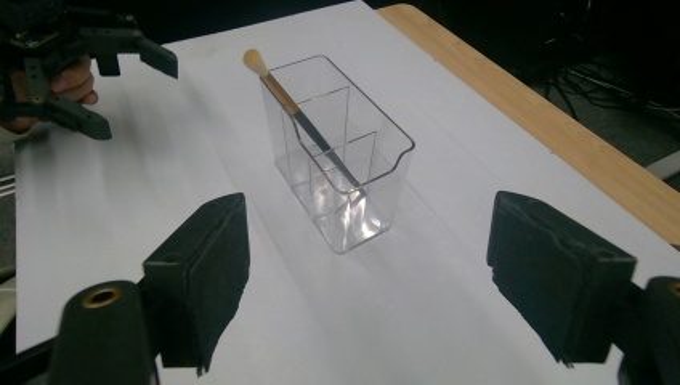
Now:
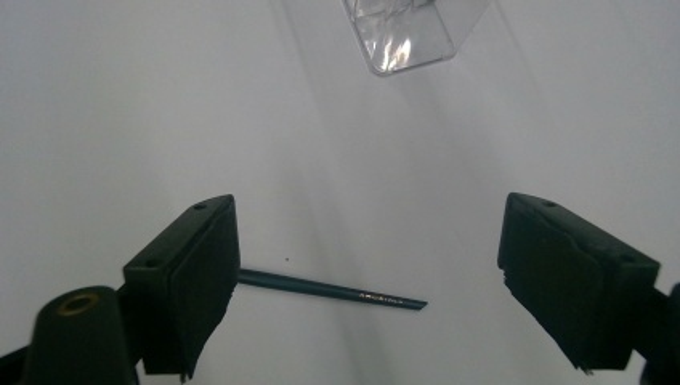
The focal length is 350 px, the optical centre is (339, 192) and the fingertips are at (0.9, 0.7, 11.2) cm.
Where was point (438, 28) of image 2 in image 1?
[373, 211]
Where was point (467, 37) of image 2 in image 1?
[395, 212]
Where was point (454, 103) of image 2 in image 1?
[400, 260]
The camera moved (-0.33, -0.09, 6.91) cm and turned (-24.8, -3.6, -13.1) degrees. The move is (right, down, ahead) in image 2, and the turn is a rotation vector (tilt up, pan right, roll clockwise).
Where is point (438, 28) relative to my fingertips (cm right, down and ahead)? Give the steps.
Same point in image 1: (373, 211)
Lens distortion: small
Corrected for the turn = (373, 211) rotated by (24.8, 3.6, 13.1) degrees = (411, 65)
Parallax in y = 65 - 28 = 37 px
Pixels from centre = 65 - 192 = -127 px
Depth = (focal length * move down - pixels from centre * move ahead) / parallax = (350 * (-0.09) - (-127) * 6.91) / 37 = (-31.5 - (-877.57)) / 37 = 846.07 / 37 = 22.9 cm
Right of the camera = (x - centre x) * depth / focal length = (438 - 339) * 22.9 / 350 = 6.5 cm
Down from the camera = (y - centre y) * depth / focal length = (28 - 192) * 22.9 / 350 = -10.7 cm
From the fingertips = (right, down, depth) - fingertips = (6.5, -10.7, 22.9) - (0.9, 0.7, 11.2) = (5.6, -11.4, 11.7) cm
Would the fingertips close on that exact spot? no
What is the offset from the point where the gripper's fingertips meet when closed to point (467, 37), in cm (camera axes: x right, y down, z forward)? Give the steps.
Same point in image 1: (395, 212)
Lens distortion: small
Corrected for the turn = (395, 212) rotated by (24.8, 3.6, 13.1) degrees = (434, 71)
Parallax in y = 71 - 37 = 34 px
Pixels from centre = 71 - 192 = -121 px
Depth = (focal length * move down - pixels from centre * move ahead) / parallax = (350 * (-0.09) - (-121) * 6.91) / 34 = (-31.5 - (-836.11)) / 34 = 804.61 / 34 = 23.7 cm
Right of the camera = (x - centre x) * depth / focal length = (467 - 339) * 23.7 / 350 = 8.7 cm
Down from the camera = (y - centre y) * depth / focal length = (37 - 192) * 23.7 / 350 = -10.5 cm
From the fingertips = (right, down, depth) - fingertips = (8.7, -10.5, 23.7) - (0.9, 0.7, 11.2) = (7.8, -11.2, 12.5) cm
Would the fingertips close on that exact spot? no
